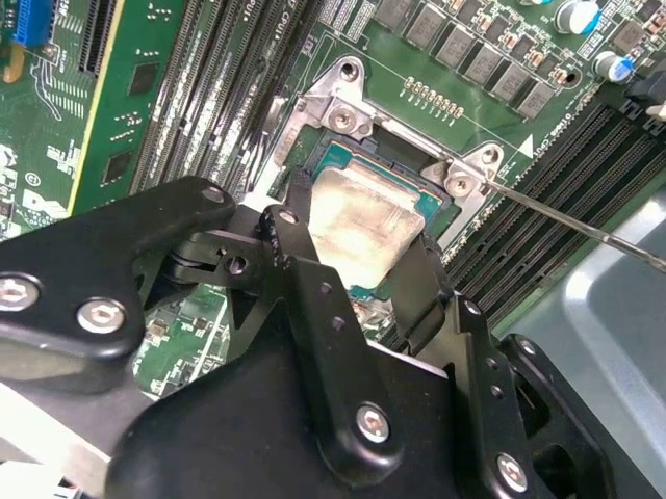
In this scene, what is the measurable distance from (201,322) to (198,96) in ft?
0.334

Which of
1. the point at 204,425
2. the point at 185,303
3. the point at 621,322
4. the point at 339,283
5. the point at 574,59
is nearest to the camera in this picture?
the point at 204,425

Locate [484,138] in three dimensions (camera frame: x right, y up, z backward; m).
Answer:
(0.051, 0.036, -0.138)

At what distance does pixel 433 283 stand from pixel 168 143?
9.8cm

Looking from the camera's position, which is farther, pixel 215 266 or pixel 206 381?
pixel 215 266

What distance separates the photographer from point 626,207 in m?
0.152

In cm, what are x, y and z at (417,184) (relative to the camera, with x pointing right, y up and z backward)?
(3.0, 2.2, -14.2)

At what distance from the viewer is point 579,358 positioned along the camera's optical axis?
0.152m

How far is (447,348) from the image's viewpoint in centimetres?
10.4

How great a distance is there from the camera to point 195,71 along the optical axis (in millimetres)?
126

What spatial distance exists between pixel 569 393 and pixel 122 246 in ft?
0.349

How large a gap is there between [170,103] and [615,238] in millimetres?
130

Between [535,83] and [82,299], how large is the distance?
0.426 feet

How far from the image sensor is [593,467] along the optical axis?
0.084 metres

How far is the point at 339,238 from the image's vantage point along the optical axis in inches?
5.84

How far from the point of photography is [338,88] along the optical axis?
0.128 metres

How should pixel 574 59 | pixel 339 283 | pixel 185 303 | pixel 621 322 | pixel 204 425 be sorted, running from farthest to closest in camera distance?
pixel 185 303 → pixel 621 322 → pixel 574 59 → pixel 339 283 → pixel 204 425

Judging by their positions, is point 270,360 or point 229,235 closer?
point 270,360

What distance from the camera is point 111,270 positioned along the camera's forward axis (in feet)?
0.224

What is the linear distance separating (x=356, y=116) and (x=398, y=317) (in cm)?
6.7

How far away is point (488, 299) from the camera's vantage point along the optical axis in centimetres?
17.5

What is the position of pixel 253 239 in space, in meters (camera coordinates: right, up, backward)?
(-0.020, 0.002, -0.107)
